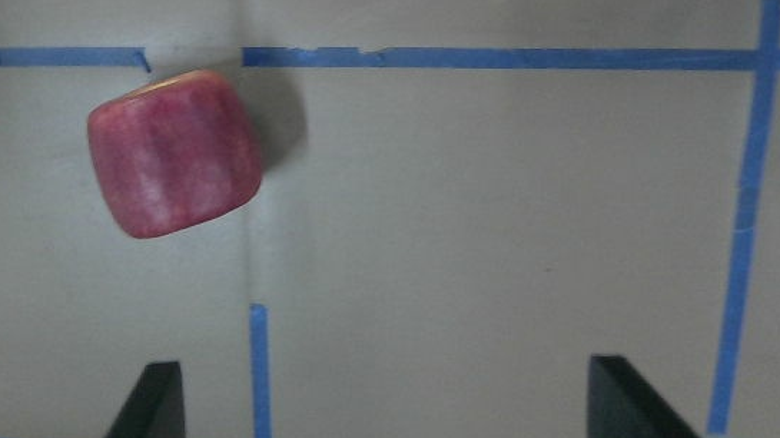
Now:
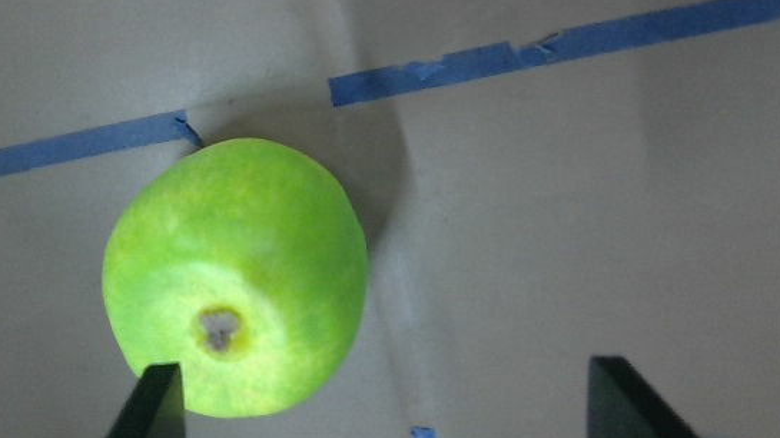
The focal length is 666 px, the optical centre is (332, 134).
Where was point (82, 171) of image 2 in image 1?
[65, 75]
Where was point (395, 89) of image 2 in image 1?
[283, 63]
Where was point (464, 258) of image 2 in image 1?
[307, 185]
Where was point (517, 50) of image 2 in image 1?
[362, 54]
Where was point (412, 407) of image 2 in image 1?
[255, 288]
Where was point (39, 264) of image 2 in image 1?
[17, 135]
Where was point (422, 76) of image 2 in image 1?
[301, 58]
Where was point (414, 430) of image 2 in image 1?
[253, 305]
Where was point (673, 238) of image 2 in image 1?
[440, 197]
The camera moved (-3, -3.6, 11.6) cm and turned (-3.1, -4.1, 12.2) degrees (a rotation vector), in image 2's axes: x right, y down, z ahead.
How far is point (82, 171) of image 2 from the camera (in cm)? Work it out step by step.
Match in image 1: (65, 75)
Lens distortion: small
Corrected for the turn = (65, 75) rotated by (3.1, 4.1, -12.2) degrees = (108, 92)
Parallax in y = 92 - 171 = -79 px
Pixels from centre = 92 - 134 = -42 px
Depth = (focal length * move down - pixels from centre * move ahead) / parallax = (666 * (-3.6) - (-42) * 11.6) / (-79) = (-2397.6 - (-487.2)) / (-79) = -1910.4 / (-79) = 24.2 cm
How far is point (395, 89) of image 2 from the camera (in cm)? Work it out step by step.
Match in image 1: (283, 63)
Lens distortion: small
Corrected for the turn = (283, 63) rotated by (3.1, 4.1, -12.2) degrees = (312, 34)
Parallax in x = 312 - 395 = -83 px
Pixels from centre = 312 - 332 = -20 px
Depth = (focal length * move right - pixels from centre * move ahead) / parallax = (666 * (-3) - (-20) * 11.6) / (-83) = (-1998 - (-232)) / (-83) = -1766 / (-83) = 21.3 cm
